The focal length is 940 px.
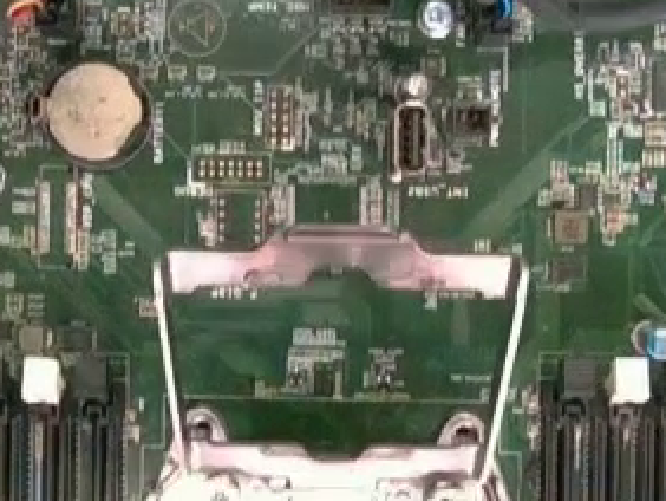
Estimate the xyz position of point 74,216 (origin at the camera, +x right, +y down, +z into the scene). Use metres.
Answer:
(-0.055, -0.007, 0.197)

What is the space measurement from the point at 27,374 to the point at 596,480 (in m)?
0.117

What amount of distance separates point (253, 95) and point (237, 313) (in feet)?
0.150

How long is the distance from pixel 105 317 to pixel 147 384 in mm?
17

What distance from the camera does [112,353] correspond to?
19.7cm

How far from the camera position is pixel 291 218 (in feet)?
0.644

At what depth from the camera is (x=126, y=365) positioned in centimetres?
19.7

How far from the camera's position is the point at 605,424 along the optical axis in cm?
19.6

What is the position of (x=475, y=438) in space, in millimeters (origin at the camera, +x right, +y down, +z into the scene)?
(30, 39, 197)

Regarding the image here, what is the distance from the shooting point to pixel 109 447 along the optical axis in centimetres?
19.5

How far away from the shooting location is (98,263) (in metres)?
0.197

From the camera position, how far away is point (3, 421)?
0.630 feet

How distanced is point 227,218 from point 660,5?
9.8 centimetres

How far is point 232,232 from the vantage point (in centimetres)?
19.7
